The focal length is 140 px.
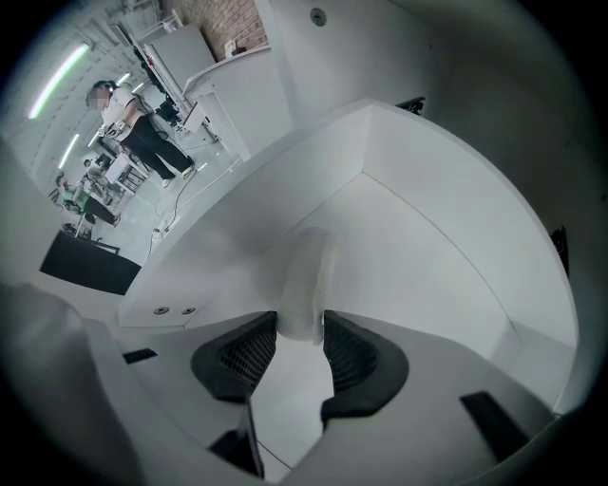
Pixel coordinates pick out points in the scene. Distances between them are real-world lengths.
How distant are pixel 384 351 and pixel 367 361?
1.2cm

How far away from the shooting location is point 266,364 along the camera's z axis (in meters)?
0.084

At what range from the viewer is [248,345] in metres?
0.068

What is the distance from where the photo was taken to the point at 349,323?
0.261 ft

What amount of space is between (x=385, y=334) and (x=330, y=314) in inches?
1.60

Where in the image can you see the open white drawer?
(446, 237)

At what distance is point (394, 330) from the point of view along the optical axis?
0.064 m

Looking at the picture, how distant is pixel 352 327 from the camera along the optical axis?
0.243 feet

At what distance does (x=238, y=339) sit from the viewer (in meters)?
0.063

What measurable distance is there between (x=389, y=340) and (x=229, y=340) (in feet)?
0.262

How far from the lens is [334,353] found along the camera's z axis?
8.1 centimetres

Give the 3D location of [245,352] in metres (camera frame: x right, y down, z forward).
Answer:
(-0.032, 0.065, 0.065)

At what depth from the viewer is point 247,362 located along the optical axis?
0.066 m

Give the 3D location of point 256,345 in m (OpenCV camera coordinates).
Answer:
(-0.029, 0.067, 0.076)

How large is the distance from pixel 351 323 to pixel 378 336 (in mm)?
21
